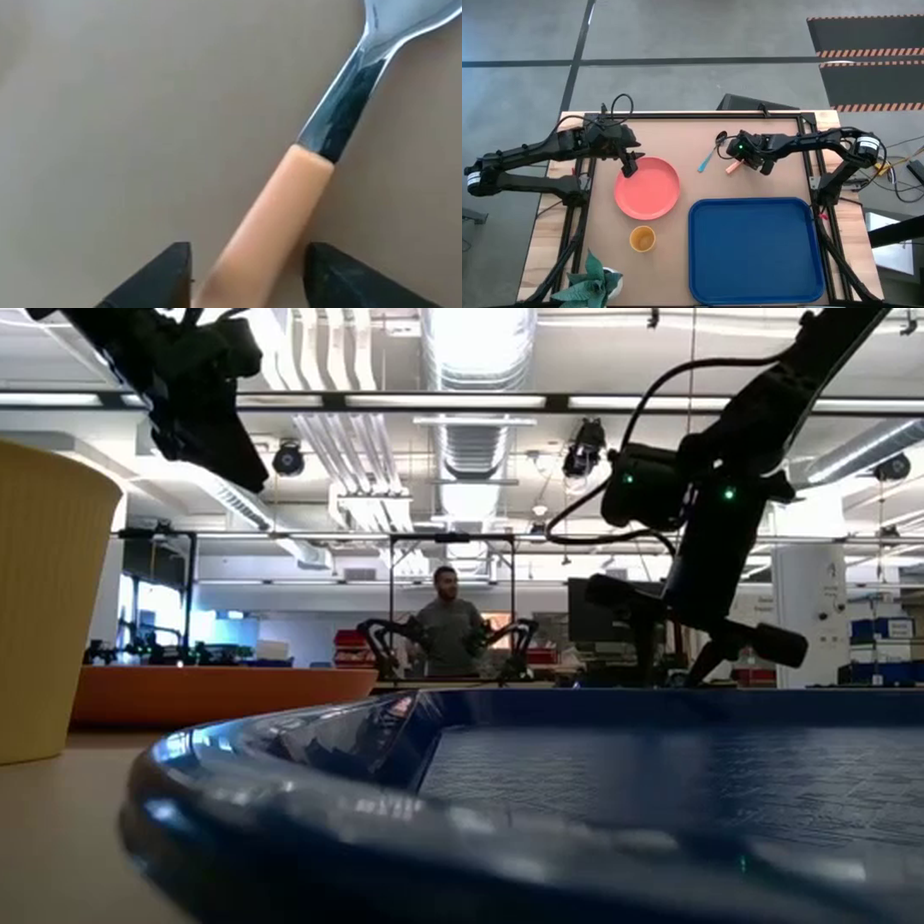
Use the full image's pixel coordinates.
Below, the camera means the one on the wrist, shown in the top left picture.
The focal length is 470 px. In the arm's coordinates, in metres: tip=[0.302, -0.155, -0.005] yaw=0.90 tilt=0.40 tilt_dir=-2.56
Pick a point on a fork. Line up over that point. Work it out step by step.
Fork: pixel (256, 241)
Where the gripper would land: (264, 270)
Error right in the image ≈ -0.001 m
Error up in the image ≈ 0.008 m
Image right, in the arm's axes = (cos(yaw), sin(yaw)) = (cos(0.90), sin(0.90)) = (0.622, 0.783)
Image up, in the arm's axes = (-sin(yaw), cos(yaw)) = (-0.783, 0.622)
Move = error right × image right + error up × image up = -0.001 × (0.622, 0.783) + 0.008 × (-0.783, 0.622) = (-0.007, 0.004) m
New position = tip + move = (0.302, -0.155) + (-0.007, 0.004) = (0.295, -0.151) m
Distance to move = √((-0.007)² + 0.004²) = 0.008 m
Lined up to begin with (within 0.02 m)? 0.008 < 0.02, so yes
